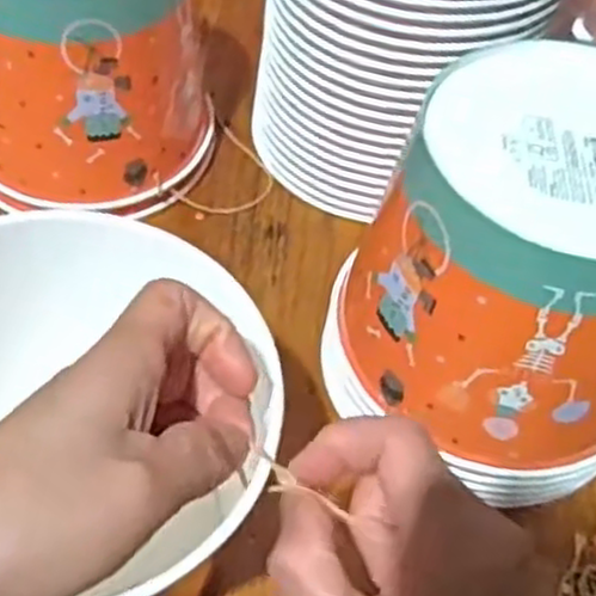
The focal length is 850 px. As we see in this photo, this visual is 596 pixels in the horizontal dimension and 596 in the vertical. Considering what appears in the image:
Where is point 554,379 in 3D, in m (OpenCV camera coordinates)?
(0.105, 0.034, 0.362)

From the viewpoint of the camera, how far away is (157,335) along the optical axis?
0.253 metres

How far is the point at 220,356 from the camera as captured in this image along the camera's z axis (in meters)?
0.277

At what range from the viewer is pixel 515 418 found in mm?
380

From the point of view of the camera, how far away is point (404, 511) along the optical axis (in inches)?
10.16

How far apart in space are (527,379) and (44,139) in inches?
11.32

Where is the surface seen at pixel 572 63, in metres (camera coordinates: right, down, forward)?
(0.120, -0.104, 0.389)

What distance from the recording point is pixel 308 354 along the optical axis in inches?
18.85

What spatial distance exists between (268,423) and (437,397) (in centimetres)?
11.6

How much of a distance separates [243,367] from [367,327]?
0.468ft

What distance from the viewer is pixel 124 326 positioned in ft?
0.838

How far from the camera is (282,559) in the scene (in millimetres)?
267

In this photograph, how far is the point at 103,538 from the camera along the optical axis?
21.7cm

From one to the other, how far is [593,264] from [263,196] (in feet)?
0.881

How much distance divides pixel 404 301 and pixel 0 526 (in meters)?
0.215

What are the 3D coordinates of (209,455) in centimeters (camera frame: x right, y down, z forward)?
(-2.7, 4.7, 25.2)

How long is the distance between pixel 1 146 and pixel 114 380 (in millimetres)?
297

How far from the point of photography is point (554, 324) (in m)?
0.340
